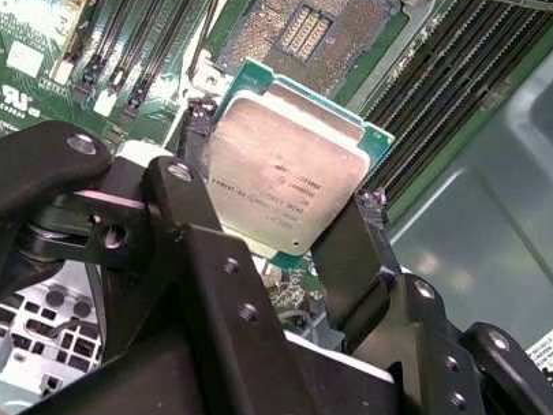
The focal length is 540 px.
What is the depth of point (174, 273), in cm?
8.9
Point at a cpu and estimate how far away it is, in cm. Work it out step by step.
Pixel: (286, 175)
Endpoints: (212, 129), (345, 204)
Size in pixels = √((345 - 212)² + (204 - 129)²) = 153 px
Physical size ≈ 4.3 cm
Depth = focal length · physical size / size in pixels = 540 · 4.3 / 153 = 15.2 cm
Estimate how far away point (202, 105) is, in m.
0.15
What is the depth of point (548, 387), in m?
0.11
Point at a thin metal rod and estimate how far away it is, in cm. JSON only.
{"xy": [511, 2], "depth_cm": 16.0}
